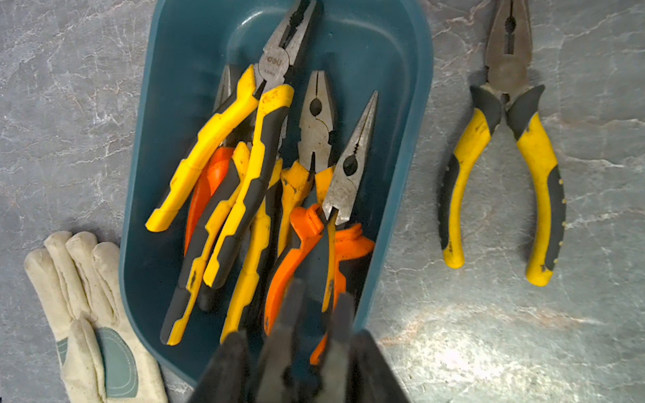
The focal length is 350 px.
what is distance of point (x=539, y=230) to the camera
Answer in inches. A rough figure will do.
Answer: roughly 8 inches
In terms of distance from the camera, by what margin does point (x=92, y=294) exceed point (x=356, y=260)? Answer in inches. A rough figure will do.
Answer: roughly 5 inches
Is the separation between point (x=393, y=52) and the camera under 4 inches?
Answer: no
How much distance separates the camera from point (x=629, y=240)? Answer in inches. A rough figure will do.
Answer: roughly 8 inches
